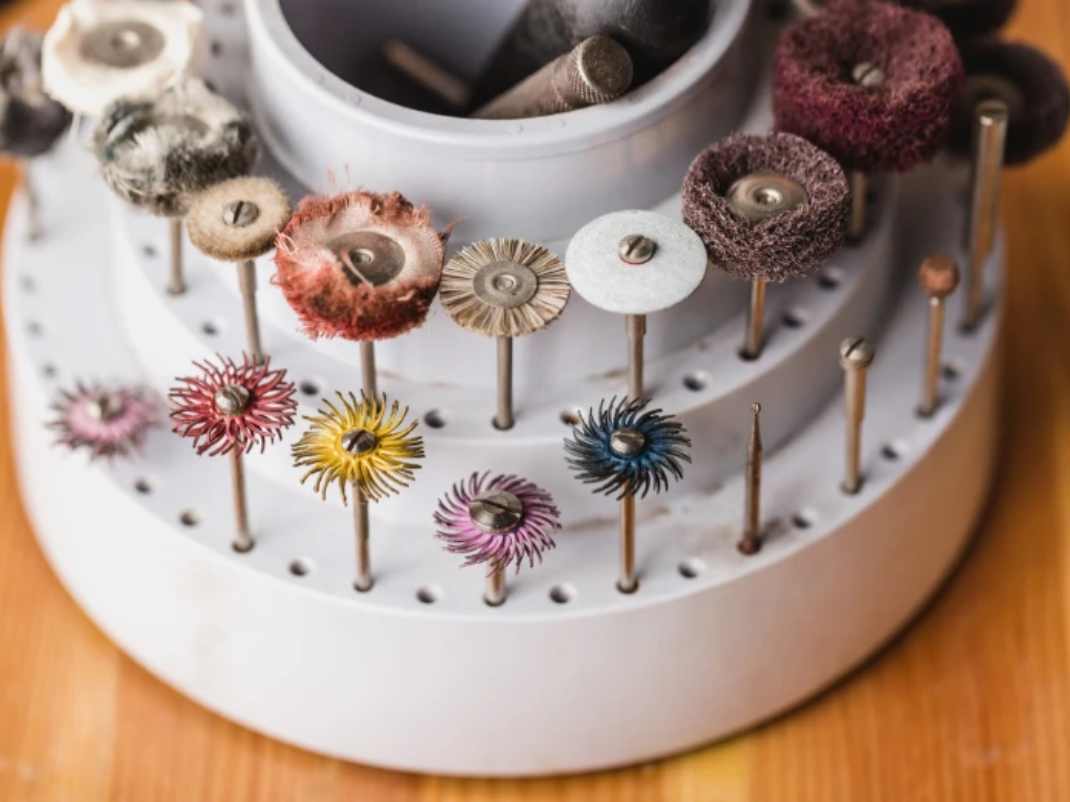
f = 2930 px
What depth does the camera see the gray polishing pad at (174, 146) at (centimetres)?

Depth: 44.1 centimetres.

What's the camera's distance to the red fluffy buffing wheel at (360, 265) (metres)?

Estimated at 0.421 metres.

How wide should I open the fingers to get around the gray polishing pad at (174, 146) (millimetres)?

Best guess: 24 millimetres.

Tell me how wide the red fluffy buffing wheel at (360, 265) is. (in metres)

Around 0.024 metres across.

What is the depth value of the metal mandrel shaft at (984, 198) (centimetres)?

Looks like 47.6 centimetres.

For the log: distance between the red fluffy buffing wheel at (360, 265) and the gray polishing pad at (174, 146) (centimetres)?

Best guess: 4.0 centimetres.

